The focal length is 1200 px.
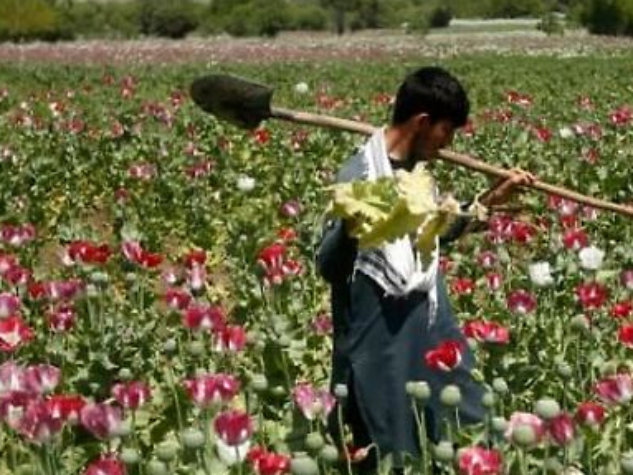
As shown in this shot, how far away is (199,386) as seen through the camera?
11.2 ft

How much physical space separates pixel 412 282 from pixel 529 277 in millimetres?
1596

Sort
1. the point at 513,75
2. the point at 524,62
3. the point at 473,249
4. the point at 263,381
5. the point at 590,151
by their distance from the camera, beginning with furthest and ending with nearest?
the point at 524,62, the point at 513,75, the point at 590,151, the point at 473,249, the point at 263,381

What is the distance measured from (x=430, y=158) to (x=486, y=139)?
7743 millimetres

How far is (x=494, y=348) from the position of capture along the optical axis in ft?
15.7

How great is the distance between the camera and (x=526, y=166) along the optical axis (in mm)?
10024

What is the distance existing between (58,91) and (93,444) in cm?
1504

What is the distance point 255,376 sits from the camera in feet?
13.1

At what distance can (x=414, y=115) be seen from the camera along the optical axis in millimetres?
3920

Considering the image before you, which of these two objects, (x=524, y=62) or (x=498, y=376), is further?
(x=524, y=62)

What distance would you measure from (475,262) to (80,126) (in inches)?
297

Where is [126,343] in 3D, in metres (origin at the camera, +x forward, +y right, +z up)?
(5.08, -0.79, -0.44)

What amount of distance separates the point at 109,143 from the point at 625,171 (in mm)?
5307

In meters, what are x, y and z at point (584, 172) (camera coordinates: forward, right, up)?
(9.71, 2.19, 0.53)

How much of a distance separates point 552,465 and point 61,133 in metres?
9.94

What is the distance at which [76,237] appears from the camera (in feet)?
23.9

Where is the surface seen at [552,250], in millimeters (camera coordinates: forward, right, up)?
(6052, 1203, -65)

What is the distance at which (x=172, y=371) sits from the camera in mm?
5084

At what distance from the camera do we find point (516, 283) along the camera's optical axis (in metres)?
6.26

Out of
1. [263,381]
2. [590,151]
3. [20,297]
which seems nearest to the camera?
[263,381]

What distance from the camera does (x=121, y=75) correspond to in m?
24.4

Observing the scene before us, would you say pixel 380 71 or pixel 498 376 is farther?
pixel 380 71
